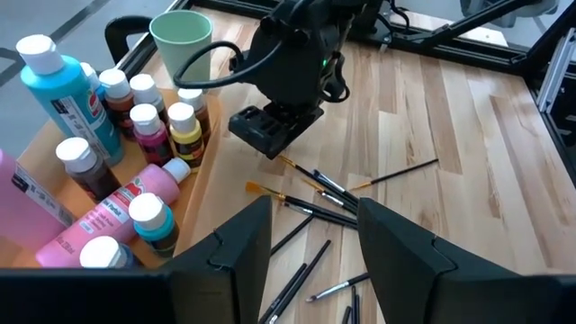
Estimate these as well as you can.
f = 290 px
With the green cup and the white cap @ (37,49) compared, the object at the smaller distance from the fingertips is the white cap.
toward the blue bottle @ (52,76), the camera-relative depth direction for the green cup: closer
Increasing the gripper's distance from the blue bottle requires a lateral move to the right.
